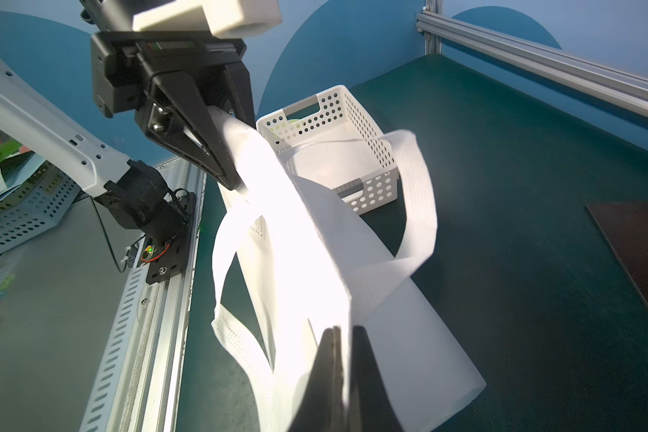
Question: Could you work out how far sideways the hand needs to shift to line up with the bag @ (x=306, y=257)?
Answer: 1.8 cm left

Question: camera image wise should i go up or down to be aiming at the bag @ (x=306, y=257)
Answer: up

Question: What advance is still needed to bring the fingertips level with the white perforated basket @ (x=354, y=167)?
Answer: around 40.7 cm

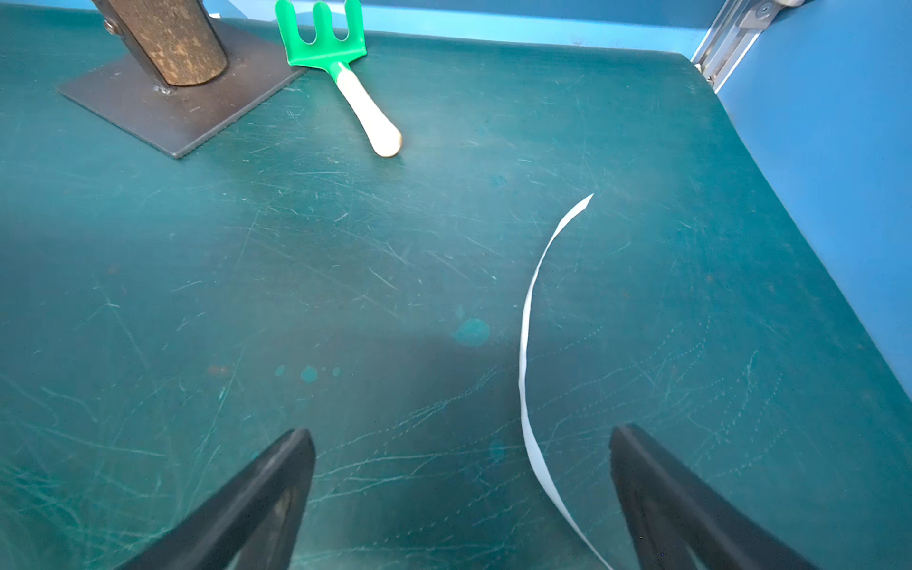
Question: Could you work out how far sideways the hand needs to shift to line up with the green rake @ (x=330, y=52)?
Answer: 12.6 cm left

Question: camera image wise should i go up or down to be aiming at the green rake @ (x=330, y=52)
Answer: up

Question: What advance is still needed to bring the fingertips level with the green rake @ (x=330, y=52)?
Answer: around 29.3 cm

